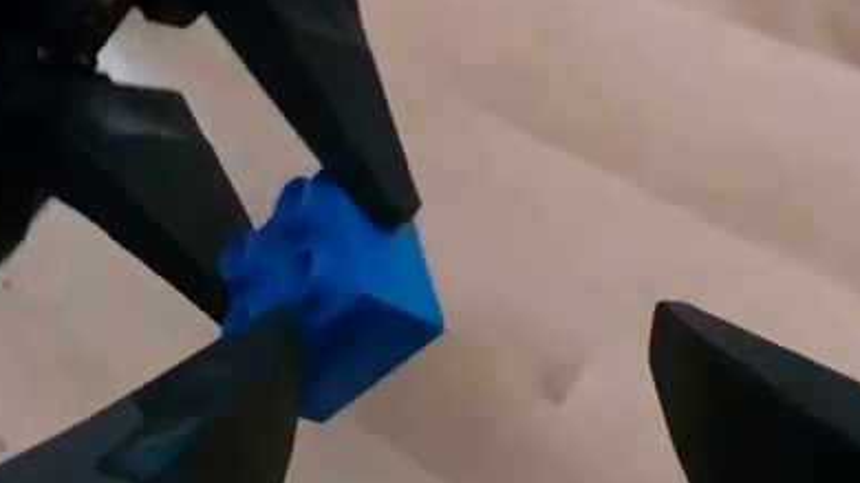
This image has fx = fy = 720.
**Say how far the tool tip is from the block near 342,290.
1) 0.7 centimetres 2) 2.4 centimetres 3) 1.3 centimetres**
2) 2.4 centimetres

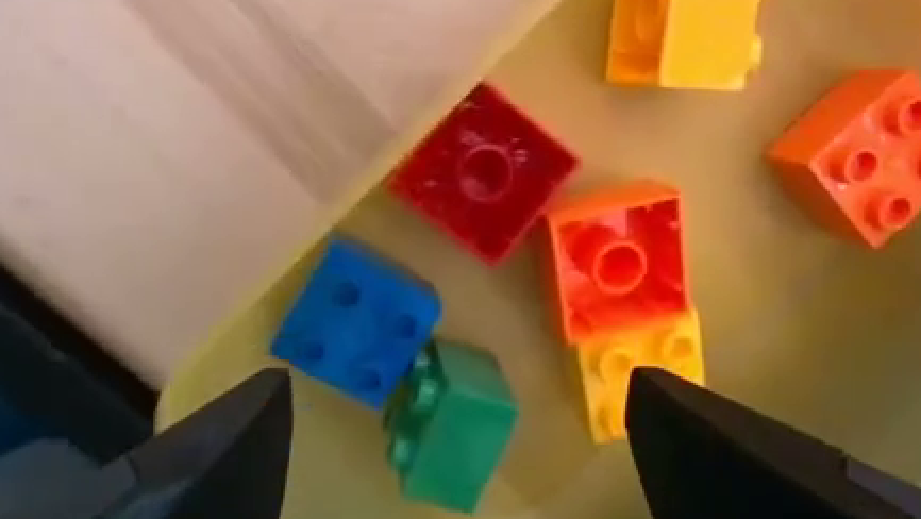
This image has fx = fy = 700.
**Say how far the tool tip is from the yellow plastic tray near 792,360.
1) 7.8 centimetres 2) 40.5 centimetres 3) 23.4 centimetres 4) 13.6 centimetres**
4) 13.6 centimetres

